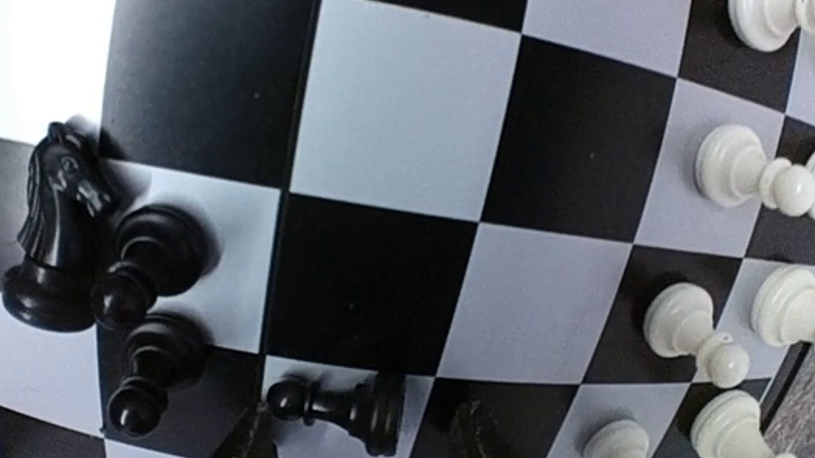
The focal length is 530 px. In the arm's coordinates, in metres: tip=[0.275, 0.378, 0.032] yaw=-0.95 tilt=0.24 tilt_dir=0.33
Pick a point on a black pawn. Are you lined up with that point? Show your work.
Black pawn: pixel (367, 410)
Spot straight below the gripper: (363, 429)
Offset right in the picture ≈ 0.000 m
Offset up in the picture ≈ 0.010 m
Picture right, in the arm's axes = (cos(yaw), sin(yaw)) = (cos(-0.95), sin(-0.95)) = (0.582, -0.813)
Picture up, in the arm's axes = (-sin(yaw), cos(yaw)) = (0.813, 0.582)
Move = offset right × picture right + offset up × picture up = 0.000 × (0.582, -0.813) + 0.010 × (0.813, 0.582) = (0.008, 0.006) m
Target = tip + move = (0.275, 0.378) + (0.008, 0.006) = (0.283, 0.384) m
Length of the move = √(0.008² + 0.006²) = 0.010 m
Lined up (within 0.02 m)? 0.010 < 0.02, so yes
